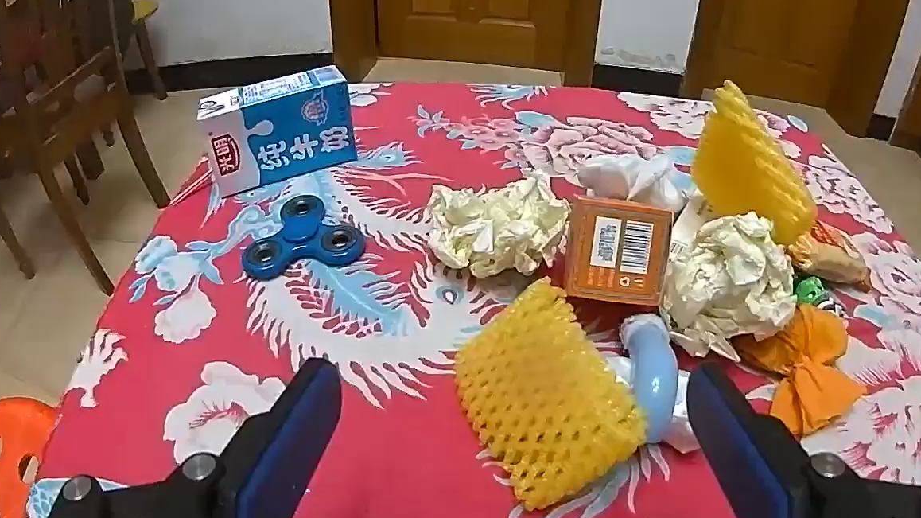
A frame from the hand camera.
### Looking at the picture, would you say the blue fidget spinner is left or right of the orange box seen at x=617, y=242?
left

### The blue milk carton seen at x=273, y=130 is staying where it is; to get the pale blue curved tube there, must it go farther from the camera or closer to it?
farther

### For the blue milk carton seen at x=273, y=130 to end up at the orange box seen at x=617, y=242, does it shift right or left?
right

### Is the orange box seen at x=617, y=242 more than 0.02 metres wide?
Yes

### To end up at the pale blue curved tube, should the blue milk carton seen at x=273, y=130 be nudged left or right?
right

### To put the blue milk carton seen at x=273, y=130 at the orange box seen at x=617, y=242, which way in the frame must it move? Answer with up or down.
down

